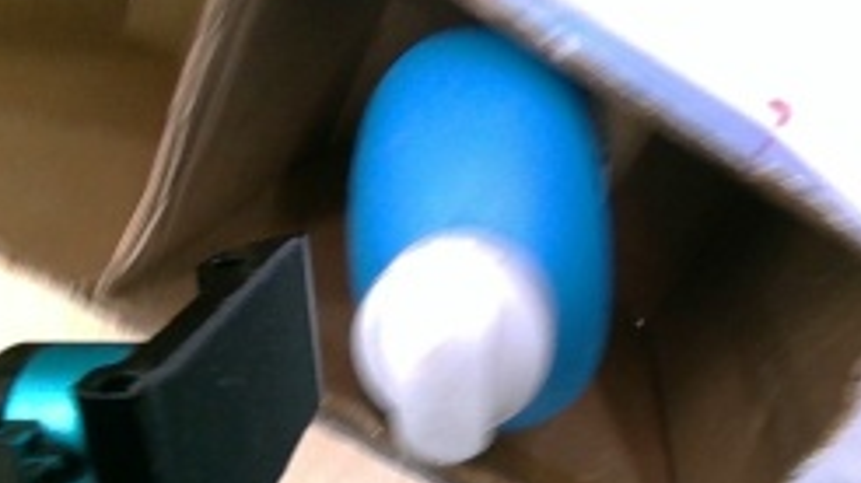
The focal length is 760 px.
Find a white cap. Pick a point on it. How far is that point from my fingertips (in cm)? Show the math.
Where the fingertips would meet: at (611, 309), depth ≈ 11.4 cm
White cap: at (442, 348), depth ≈ 11.7 cm
Ahead = object depth - fingertip depth = 11.7 - 11.4 = 0.3 cm
Right of the fingertips ≈ -2.6 cm
Down from the fingertips ≈ 0.6 cm
Total distance = √(ahead² + right² + down²) = √(0.3² + (-2.6)² + 0.6²) = 2.7 cm
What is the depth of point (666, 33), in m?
0.29
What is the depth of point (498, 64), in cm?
15.1
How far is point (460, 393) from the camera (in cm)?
11.9
